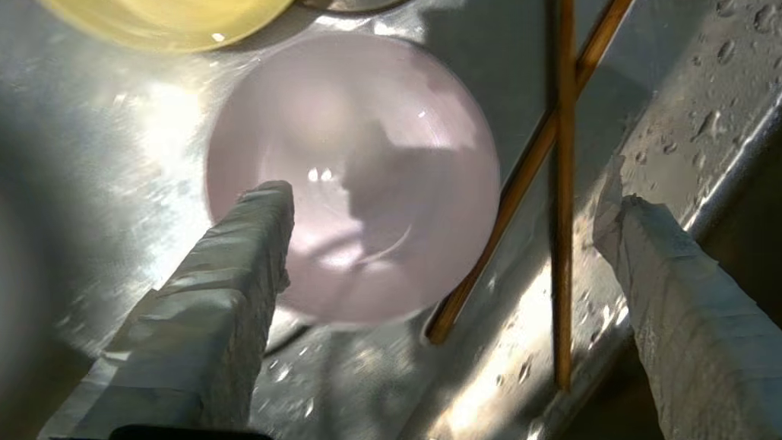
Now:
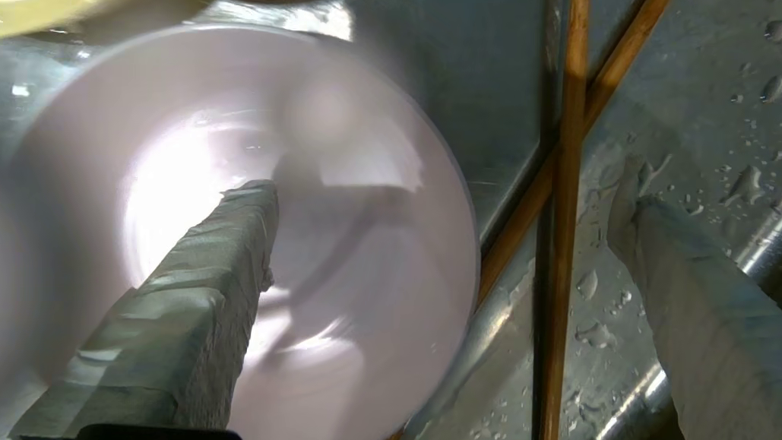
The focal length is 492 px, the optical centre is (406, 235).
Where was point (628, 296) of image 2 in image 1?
hidden
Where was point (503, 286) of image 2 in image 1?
[524, 208]
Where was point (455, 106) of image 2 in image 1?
[483, 78]
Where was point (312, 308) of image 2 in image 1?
[387, 227]
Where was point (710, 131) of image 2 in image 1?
[678, 86]
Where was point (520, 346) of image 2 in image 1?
[539, 255]
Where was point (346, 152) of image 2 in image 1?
[408, 114]
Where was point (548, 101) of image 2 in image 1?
[550, 71]
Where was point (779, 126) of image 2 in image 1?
[734, 79]
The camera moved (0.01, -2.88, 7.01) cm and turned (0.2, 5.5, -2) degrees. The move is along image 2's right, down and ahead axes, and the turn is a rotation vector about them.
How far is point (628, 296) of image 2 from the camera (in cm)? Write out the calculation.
In image 1: hidden, so can't triangulate
Depth ≈ 18.7 cm
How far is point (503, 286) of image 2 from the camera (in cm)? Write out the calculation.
In image 1: (524, 208)
Lens distortion: small
Without the rotation = (524, 208) rotated by (-0.2, -5.5, 2) degrees = (476, 213)
Shift in y = 213 - 286 = -73 px
Pixels from centre = 213 - 235 = -22 px
Depth = (focal length × move down - pixels from centre × move ahead) / shift = (492 × (-2.88) - (-22) × 7.01) / (-73) = (-1416.96 - (-154.22)) / (-73) = -1262.74 / (-73) = 17.3 cm
